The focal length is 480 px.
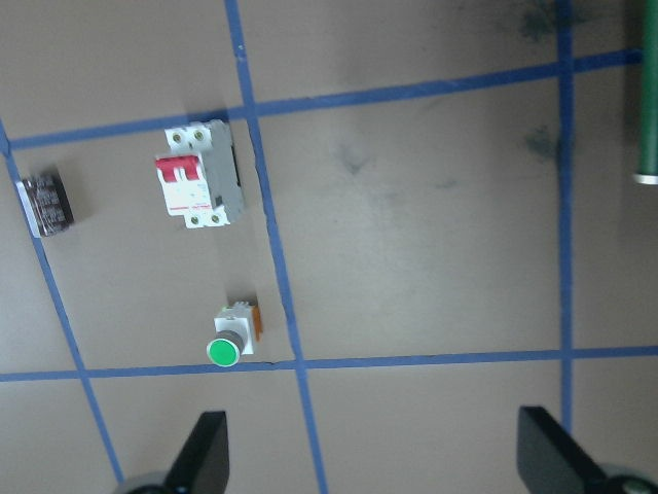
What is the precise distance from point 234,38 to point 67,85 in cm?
15.7

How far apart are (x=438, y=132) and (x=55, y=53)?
0.327 metres

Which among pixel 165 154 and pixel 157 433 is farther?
pixel 157 433

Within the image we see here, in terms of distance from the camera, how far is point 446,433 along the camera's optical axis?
1.520 ft

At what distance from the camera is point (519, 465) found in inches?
5.69

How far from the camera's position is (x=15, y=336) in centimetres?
50.3

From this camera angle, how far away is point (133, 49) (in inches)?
15.35

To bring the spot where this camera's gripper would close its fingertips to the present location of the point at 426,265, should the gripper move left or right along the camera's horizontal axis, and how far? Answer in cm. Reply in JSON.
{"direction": "right", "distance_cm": 6.8}

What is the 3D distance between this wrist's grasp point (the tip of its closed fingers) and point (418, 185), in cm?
26.1

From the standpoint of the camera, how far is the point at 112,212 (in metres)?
0.440

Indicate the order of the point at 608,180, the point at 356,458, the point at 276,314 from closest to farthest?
the point at 608,180, the point at 276,314, the point at 356,458

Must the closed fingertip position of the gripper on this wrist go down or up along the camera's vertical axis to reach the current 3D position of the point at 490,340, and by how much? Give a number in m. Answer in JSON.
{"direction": "down", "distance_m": 0.025}

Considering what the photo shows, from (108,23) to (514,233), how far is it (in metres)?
0.374

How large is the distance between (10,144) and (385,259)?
0.357 metres

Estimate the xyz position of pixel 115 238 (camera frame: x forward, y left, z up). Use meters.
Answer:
(0.448, 0.205, 0.007)

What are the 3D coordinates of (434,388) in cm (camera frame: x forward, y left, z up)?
(44.9, -9.5, -13.4)

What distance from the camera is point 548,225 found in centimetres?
38.5

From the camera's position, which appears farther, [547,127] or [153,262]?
[153,262]

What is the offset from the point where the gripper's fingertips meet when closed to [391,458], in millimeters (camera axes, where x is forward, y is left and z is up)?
(321, -47, -157)

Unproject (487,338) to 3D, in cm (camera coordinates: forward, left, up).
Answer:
(42.5, -13.8, -8.2)

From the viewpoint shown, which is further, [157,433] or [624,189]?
[157,433]

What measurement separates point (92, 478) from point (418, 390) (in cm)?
40.0

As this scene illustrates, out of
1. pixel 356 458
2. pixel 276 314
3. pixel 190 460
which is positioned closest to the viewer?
pixel 190 460

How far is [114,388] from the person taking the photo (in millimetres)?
506

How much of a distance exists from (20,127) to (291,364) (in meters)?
0.331

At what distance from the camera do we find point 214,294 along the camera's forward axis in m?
0.451

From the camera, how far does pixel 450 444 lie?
46.6 centimetres
